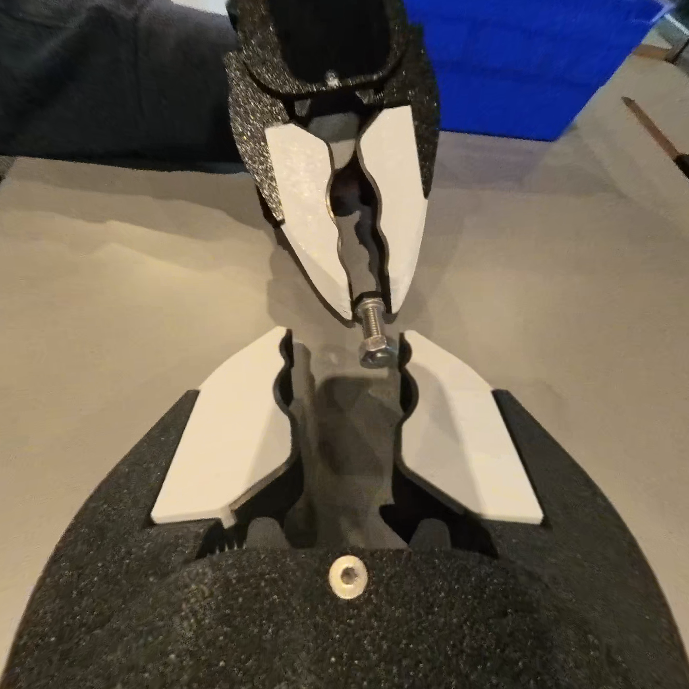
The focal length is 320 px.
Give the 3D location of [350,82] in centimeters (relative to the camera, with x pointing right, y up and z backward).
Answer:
(0.2, 11.3, -14.4)

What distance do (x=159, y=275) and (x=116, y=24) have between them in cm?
13.9

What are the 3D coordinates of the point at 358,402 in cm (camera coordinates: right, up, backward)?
(0.7, -3.1, -16.4)

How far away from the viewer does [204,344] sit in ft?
0.550

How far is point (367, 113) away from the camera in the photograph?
0.509ft

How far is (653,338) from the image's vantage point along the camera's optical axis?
0.218m

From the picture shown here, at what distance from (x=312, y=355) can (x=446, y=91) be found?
265 mm

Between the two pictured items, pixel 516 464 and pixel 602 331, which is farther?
pixel 602 331

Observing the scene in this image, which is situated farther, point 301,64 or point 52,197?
point 52,197

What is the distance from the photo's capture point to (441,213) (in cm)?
25.1

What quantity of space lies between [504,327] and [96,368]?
22.7cm

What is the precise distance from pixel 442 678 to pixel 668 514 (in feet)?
0.657

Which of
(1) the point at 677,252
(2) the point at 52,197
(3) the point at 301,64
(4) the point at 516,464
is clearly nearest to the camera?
(4) the point at 516,464

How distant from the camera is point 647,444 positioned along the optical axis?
0.577 ft

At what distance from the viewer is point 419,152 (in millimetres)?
152

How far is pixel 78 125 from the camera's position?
20.7 cm

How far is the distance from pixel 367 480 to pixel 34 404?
0.151 metres

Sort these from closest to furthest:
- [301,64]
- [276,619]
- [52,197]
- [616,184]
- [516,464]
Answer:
[276,619] < [516,464] < [301,64] < [52,197] < [616,184]

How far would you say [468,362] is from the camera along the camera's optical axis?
0.610 ft

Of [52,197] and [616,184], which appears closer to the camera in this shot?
[52,197]

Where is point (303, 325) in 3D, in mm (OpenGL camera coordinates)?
(-23, 10, -183)

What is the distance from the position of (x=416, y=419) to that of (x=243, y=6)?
0.581 ft

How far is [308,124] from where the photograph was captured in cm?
15.9
